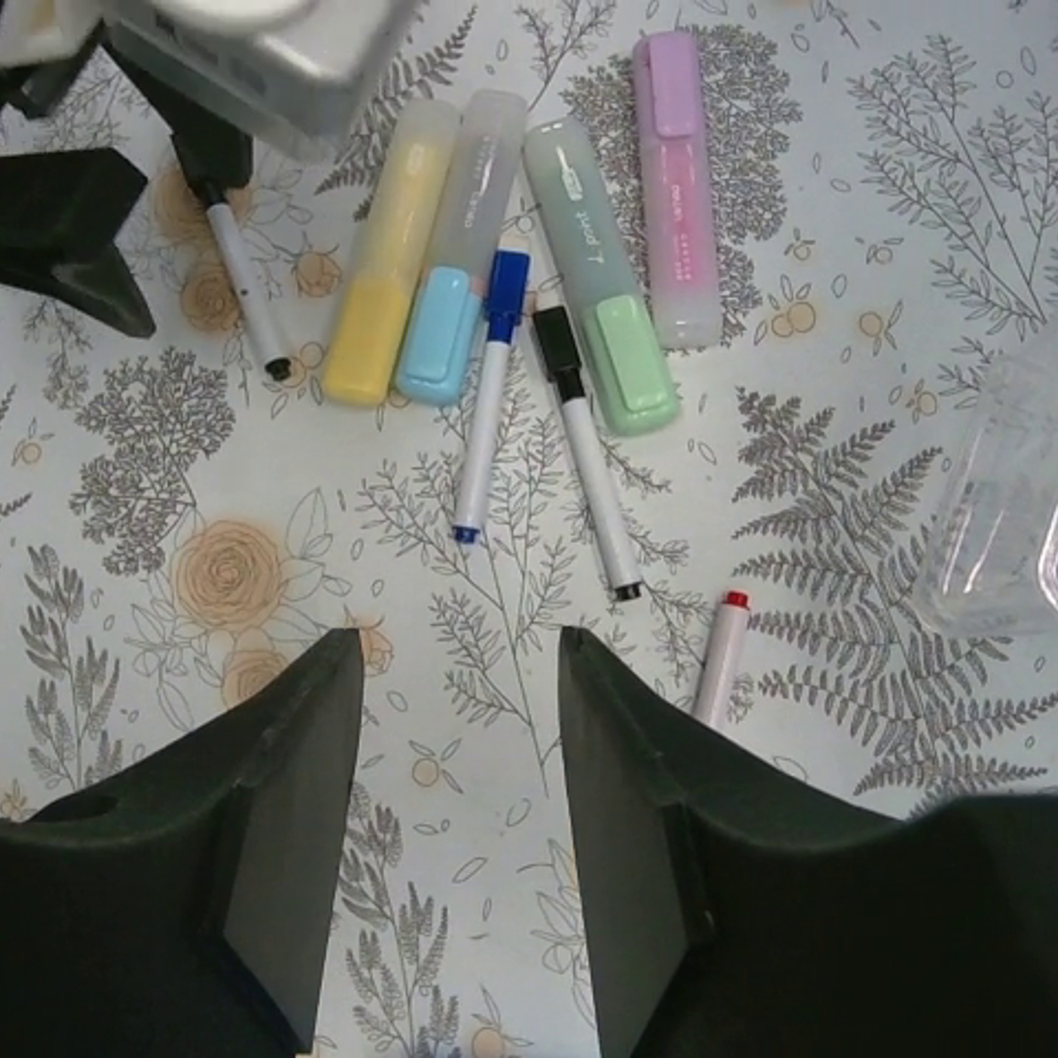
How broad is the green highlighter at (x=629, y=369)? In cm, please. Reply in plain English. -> Maybe 2.4cm.
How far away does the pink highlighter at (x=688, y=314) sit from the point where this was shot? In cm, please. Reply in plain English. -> Roughly 29.7cm.
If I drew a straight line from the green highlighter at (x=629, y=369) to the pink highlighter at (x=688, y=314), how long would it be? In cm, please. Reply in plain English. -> Roughly 3.0cm.
